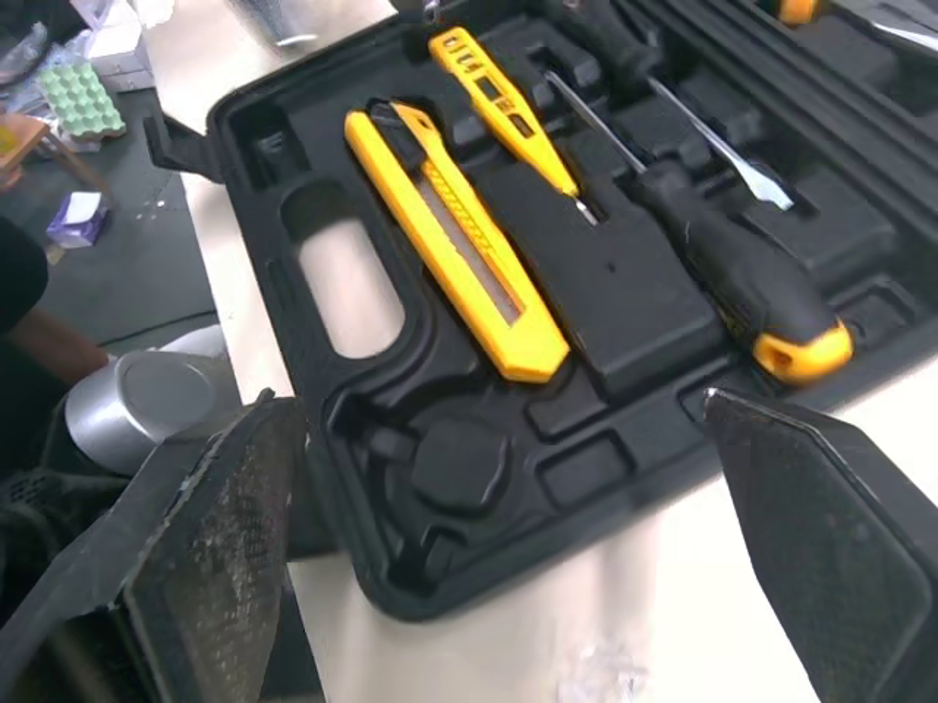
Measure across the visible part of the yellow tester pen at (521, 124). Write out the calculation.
Physical size ≈ 1.7 cm
Opposite edges: (502, 140), (535, 114)
Size in the image = √((535 − 502)² + (140 − 114)²) = 42 px
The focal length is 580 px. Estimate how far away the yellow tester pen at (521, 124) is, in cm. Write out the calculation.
Depth = focal length × physical size / size in the image = 580 × 1.7 / 42 = 23.5 cm
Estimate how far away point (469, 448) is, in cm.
16.1
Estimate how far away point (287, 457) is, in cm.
9.2
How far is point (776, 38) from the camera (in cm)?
20.1
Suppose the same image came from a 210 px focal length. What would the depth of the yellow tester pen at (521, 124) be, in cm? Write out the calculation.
Depth = focal length × physical size / size in the image = 210 × 1.7 / 42 = 8.5 cm
